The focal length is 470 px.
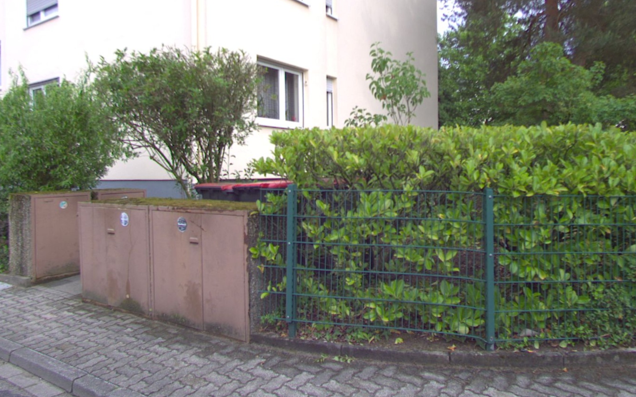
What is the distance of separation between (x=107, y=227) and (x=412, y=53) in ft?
12.2

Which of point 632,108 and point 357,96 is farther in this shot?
point 357,96

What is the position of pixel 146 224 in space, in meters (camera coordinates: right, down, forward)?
(-1.60, 0.23, 4.43)

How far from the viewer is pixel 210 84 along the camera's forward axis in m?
4.70

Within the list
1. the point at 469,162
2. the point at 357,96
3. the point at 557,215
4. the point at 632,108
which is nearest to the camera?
the point at 469,162

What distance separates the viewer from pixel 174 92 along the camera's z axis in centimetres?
497

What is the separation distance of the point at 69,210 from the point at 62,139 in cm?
121

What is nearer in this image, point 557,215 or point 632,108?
point 557,215

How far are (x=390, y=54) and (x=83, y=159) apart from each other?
4788 mm

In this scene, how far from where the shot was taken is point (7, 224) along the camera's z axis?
6581mm

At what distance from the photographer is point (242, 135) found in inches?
206

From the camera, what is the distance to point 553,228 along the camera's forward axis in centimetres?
333

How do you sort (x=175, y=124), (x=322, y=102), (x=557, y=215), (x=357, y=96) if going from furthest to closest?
(x=357, y=96)
(x=322, y=102)
(x=175, y=124)
(x=557, y=215)

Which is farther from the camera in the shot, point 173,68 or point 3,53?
point 3,53

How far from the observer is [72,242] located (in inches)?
250

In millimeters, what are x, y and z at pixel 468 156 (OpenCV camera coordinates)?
(1127, -306, 3516)

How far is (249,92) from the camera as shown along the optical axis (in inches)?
197

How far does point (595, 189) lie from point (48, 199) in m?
6.13

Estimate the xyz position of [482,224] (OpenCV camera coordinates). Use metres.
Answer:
(1.18, 0.18, 3.37)

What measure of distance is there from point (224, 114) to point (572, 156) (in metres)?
3.17

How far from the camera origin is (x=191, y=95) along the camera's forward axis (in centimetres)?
502

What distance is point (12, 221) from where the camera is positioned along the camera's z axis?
6151mm

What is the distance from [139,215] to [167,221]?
17.6 inches
